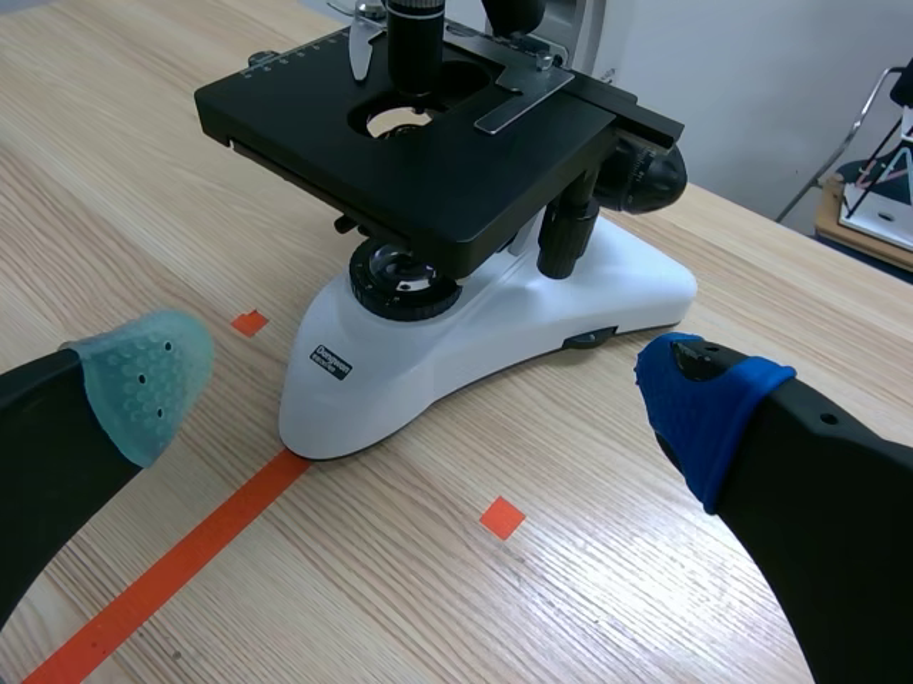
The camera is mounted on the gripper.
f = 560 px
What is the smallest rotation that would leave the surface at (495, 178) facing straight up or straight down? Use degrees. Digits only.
2
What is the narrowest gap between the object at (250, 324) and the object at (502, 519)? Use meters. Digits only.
0.197
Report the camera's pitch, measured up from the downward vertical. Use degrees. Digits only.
38
